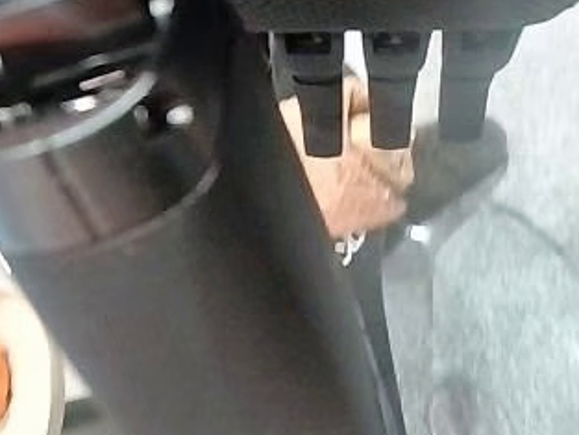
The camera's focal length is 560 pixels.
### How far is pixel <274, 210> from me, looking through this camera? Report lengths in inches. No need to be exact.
3 in

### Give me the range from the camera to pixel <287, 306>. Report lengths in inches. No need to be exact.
3 in

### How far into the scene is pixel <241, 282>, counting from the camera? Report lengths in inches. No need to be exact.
3 in

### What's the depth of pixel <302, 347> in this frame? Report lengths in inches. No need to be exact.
3 in

